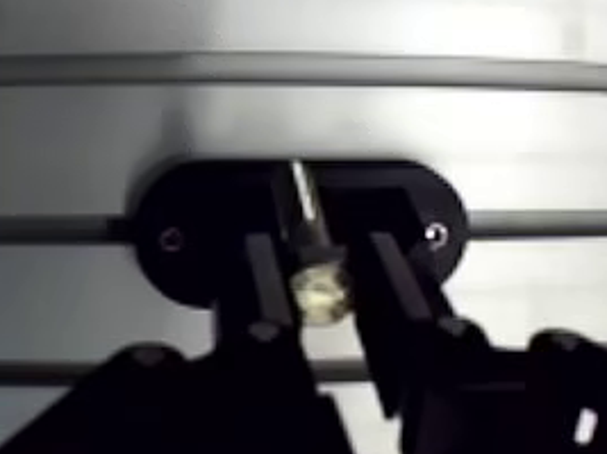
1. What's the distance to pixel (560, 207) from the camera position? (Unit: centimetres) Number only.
29.0
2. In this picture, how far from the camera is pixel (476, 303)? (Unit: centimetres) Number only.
29.4
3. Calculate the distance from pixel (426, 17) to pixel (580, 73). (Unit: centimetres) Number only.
6.2
